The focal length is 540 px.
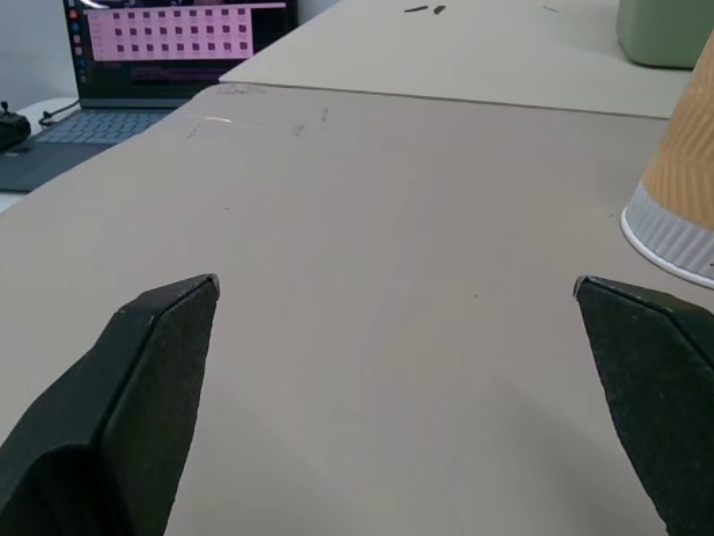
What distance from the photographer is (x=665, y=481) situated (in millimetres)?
75

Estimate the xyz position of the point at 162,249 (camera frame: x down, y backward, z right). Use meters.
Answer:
(-0.006, -0.186, -0.068)

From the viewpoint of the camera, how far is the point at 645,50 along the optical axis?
0.354 metres

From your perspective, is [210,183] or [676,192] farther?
[210,183]

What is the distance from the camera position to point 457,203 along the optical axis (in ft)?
0.704

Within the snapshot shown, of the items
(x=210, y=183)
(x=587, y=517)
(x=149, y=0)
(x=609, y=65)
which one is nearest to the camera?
(x=587, y=517)

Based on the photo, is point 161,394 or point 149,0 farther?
point 149,0

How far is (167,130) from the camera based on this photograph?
284mm

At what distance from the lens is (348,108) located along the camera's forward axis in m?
0.306

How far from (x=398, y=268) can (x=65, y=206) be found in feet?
0.456

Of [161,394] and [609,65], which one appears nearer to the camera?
[161,394]

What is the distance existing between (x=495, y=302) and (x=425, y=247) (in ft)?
0.117

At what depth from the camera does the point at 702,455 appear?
68 millimetres

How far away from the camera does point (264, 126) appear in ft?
0.937

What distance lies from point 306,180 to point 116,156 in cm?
10.0

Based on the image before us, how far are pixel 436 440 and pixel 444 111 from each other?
0.223 meters

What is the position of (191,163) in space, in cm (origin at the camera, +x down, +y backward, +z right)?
(-4.9, -24.9, -7.8)

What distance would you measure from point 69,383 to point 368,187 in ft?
0.571

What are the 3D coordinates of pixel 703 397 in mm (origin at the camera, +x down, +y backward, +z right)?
(16, -68, 44)

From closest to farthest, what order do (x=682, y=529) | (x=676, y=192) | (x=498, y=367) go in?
(x=682, y=529) < (x=498, y=367) < (x=676, y=192)

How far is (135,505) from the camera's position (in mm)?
65

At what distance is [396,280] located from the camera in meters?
0.173
